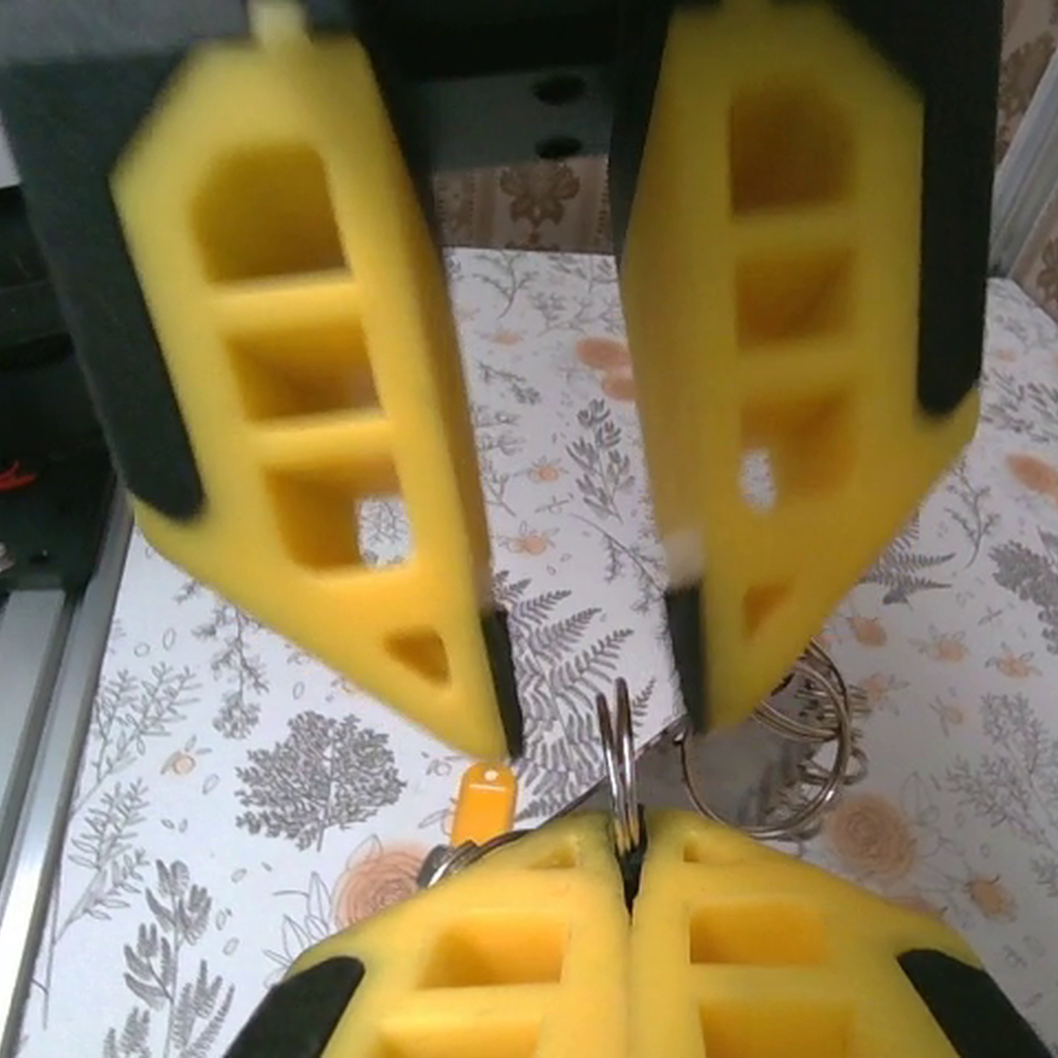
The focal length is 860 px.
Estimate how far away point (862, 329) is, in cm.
7.3
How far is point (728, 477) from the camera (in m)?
0.075
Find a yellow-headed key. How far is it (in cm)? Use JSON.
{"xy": [483, 799], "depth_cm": 34.4}
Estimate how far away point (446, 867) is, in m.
0.322
